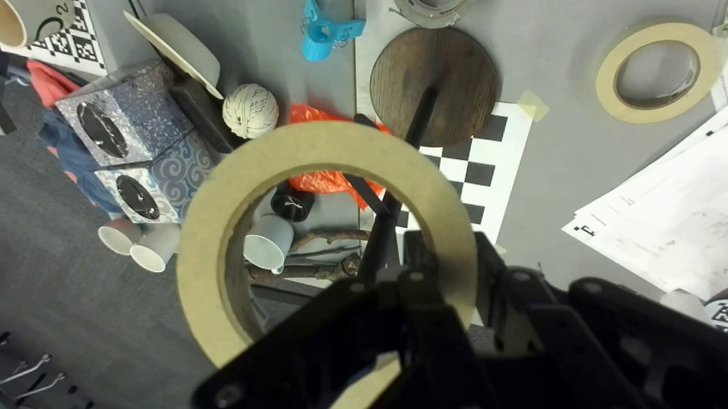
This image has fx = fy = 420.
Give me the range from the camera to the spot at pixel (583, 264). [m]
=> 0.70 metres, roughly.
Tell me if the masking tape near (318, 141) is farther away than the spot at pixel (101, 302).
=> no
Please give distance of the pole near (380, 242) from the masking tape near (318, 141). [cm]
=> 20 centimetres or so.
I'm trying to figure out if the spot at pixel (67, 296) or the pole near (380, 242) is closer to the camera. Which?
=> The nearer one is the pole near (380, 242).
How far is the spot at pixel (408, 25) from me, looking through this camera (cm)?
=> About 53 centimetres from the camera.
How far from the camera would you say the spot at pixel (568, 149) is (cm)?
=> 58 centimetres, roughly.
